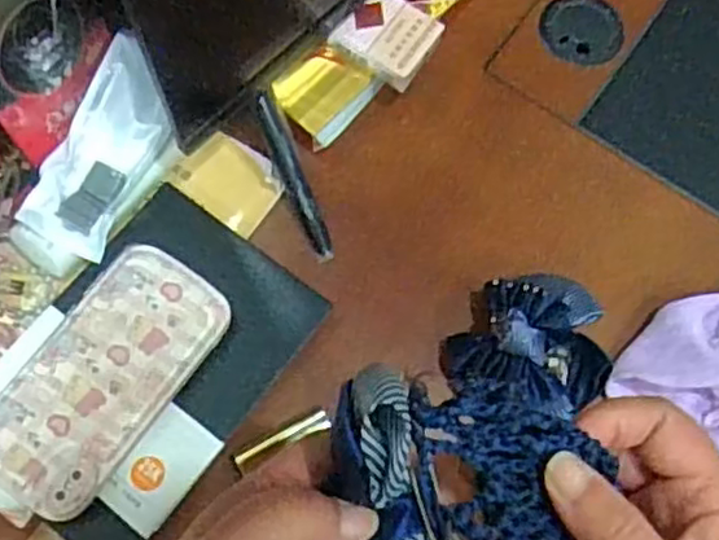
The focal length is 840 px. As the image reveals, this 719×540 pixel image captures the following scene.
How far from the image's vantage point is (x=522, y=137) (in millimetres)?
606

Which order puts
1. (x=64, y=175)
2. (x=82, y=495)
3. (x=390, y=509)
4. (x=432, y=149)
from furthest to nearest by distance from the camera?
(x=432, y=149), (x=64, y=175), (x=82, y=495), (x=390, y=509)

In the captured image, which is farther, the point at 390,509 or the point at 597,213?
the point at 597,213

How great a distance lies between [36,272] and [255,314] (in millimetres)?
148

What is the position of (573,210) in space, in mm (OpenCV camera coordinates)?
(149, -42, 584)

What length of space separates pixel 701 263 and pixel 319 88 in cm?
29.0

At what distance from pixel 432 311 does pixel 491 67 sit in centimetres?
19.8

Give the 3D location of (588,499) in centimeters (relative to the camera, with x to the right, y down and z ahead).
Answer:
(7.8, 7.8, 28.5)

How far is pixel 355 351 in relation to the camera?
541 mm

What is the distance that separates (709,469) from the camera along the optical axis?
0.31 metres

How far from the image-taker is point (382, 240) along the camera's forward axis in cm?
57.3

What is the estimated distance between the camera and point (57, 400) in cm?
49.4

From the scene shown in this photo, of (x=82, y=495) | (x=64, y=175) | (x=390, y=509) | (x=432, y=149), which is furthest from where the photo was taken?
(x=432, y=149)

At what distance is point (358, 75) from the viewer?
581 mm

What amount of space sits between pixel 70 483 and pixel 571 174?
0.39 m

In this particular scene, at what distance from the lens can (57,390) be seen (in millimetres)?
496

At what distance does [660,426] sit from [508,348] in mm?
190

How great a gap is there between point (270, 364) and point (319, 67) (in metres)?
0.21

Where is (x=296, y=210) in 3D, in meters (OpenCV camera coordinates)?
(-0.043, -0.041, 0.573)

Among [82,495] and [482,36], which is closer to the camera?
[82,495]

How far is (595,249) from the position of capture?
57.3 centimetres

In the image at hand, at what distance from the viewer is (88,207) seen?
54.4 centimetres

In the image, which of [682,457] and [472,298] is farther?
[472,298]
